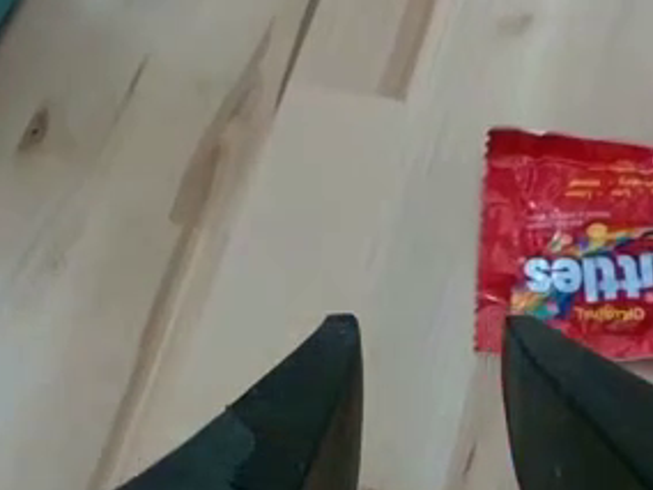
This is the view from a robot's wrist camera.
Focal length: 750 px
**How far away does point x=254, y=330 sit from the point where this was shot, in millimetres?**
237 millimetres from the camera.

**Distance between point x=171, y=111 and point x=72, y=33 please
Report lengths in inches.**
2.2 inches

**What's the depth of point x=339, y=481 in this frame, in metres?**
About 0.082 metres from the camera.

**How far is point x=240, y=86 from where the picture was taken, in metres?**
Somewhere near 0.271 metres.

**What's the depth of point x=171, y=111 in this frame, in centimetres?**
The depth is 27.1 centimetres.

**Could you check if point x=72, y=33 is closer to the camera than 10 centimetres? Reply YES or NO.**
NO

